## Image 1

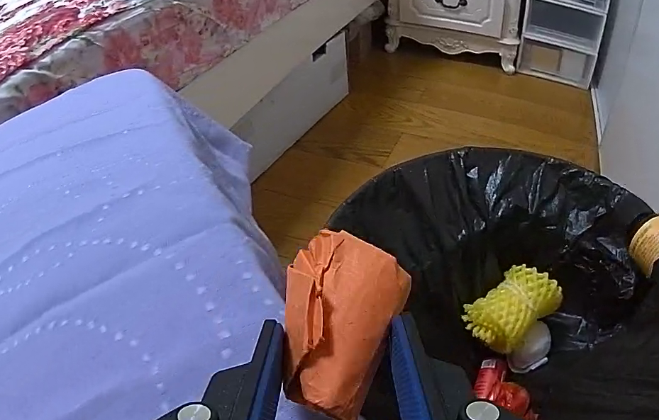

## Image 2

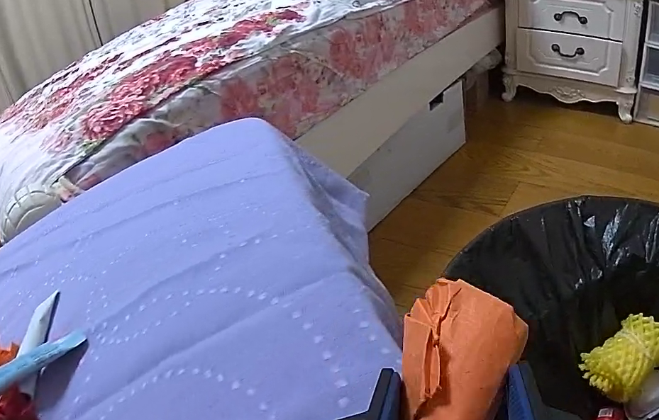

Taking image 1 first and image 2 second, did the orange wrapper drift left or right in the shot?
Right.
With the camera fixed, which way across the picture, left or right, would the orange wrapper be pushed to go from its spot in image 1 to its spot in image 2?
Right.
